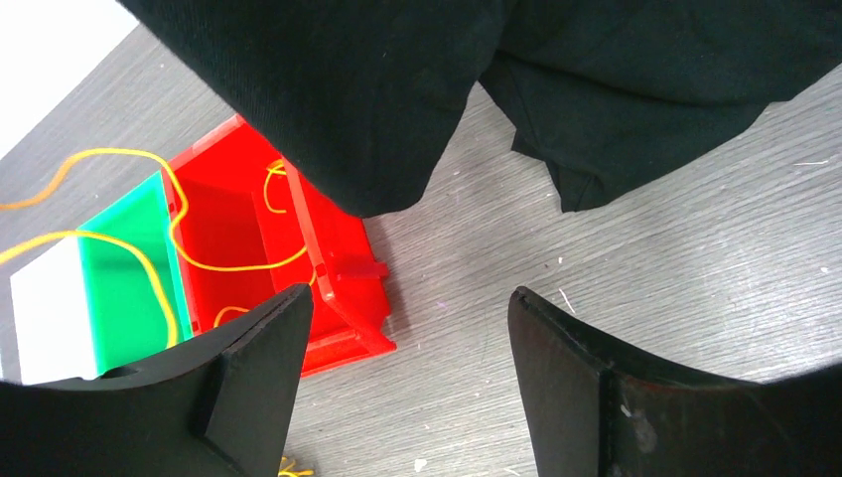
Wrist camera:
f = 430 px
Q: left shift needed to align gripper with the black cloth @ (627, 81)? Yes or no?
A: no
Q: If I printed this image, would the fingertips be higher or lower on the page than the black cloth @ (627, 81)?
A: lower
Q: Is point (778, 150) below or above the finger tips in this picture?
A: above
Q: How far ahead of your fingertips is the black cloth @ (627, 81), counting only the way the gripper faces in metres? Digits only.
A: 0.106
